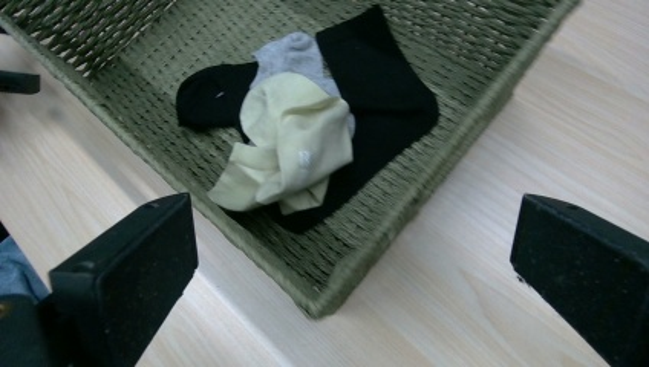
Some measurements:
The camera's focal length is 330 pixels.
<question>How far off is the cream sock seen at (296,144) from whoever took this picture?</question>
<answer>around 25.8 centimeters</answer>
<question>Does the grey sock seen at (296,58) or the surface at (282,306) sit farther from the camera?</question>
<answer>the grey sock seen at (296,58)</answer>
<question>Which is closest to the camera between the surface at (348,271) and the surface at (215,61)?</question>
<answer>the surface at (348,271)</answer>
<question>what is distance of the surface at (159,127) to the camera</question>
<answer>around 34.6 centimeters</answer>
